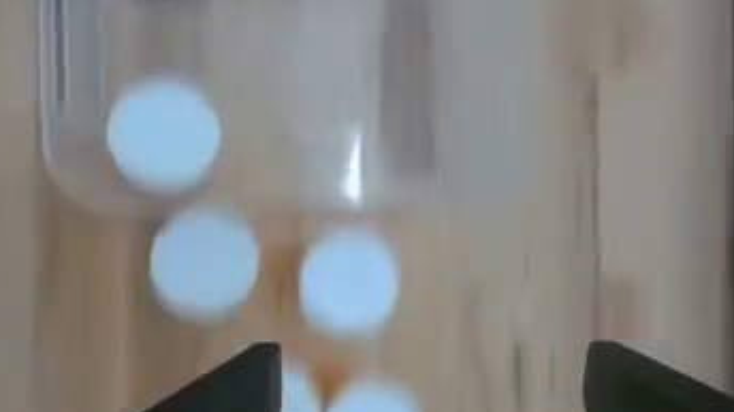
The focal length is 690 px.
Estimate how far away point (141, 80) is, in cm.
34.7
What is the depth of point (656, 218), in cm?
41.5
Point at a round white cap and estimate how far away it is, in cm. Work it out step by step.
Position in the image: (165, 124)
Edge pixels: (107, 136), (220, 136)
Size in the image = 220 - 107 = 113 px
Actual size ~ 4.5 cm
Distance from the camera = focal length * actual size / size in the image = 690 * 4.5 / 113 = 27.5 cm
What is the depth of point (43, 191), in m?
0.336
